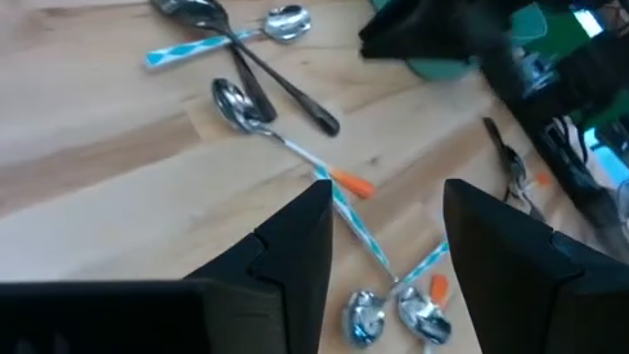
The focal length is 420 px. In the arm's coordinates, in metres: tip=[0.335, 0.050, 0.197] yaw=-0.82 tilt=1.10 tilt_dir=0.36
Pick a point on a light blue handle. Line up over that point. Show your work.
Light blue handle: pixel (162, 57)
Spot straight below the gripper: (159, 320)
Offset right in the image ≈ -0.047 m
Offset up in the image ≈ 0.175 m
Image right, in the arm's axes = (cos(yaw), sin(yaw)) = (cos(-0.82), sin(-0.82)) = (0.682, -0.731)
Image up, in the arm's axes = (-sin(yaw), cos(yaw)) = (0.731, 0.682)
Move = offset right × image right + offset up × image up = -0.047 × (0.682, -0.731) + 0.175 × (0.731, 0.682) = (0.096, 0.154) m
Goal = tip + move = (0.335, 0.050) + (0.096, 0.154) = (0.431, 0.204) m
Distance to move = √(0.096² + 0.154²) = 0.181 m
Lined up before moving (within 0.02 m)? 0.181 ≥ 0.02, so no
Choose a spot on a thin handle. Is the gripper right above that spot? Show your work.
Thin handle: pixel (326, 121)
Spot straight below the gripper: (159, 320)
Offset right in the image ≈ 0.103 m
Offset up in the image ≈ 0.183 m
Image right, in the arm's axes = (cos(yaw), sin(yaw)) = (cos(-0.82), sin(-0.82)) = (0.682, -0.731)
Image up, in the arm's axes = (-sin(yaw), cos(yaw)) = (0.731, 0.682)
Move = offset right × image right + offset up × image up = 0.103 × (0.682, -0.731) + 0.183 × (0.731, 0.682) = (0.204, 0.050) m
Goal = tip + move = (0.335, 0.050) + (0.204, 0.050) = (0.539, 0.100) m
Distance to move = √(0.204² + 0.050²) = 0.210 m
Lined up (within 0.02 m)? 0.210 ≥ 0.02, so no
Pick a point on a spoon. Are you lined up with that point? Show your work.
Spoon: pixel (234, 104)
Spot straight below the gripper: (159, 320)
Offset right in the image ≈ 0.012 m
Offset up in the image ≈ 0.155 m
Image right, in the arm's axes = (cos(yaw), sin(yaw)) = (cos(-0.82), sin(-0.82)) = (0.682, -0.731)
Image up, in the arm's axes = (-sin(yaw), cos(yaw)) = (0.731, 0.682)
Move = offset right × image right + offset up × image up = 0.012 × (0.682, -0.731) + 0.155 × (0.731, 0.682) = (0.121, 0.097) m
Goal = tip + move = (0.335, 0.050) + (0.121, 0.097) = (0.456, 0.147) m
Distance to move = √(0.121² + 0.097²) = 0.155 m
Lined up (within 0.02 m)? 0.155 ≥ 0.02, so no
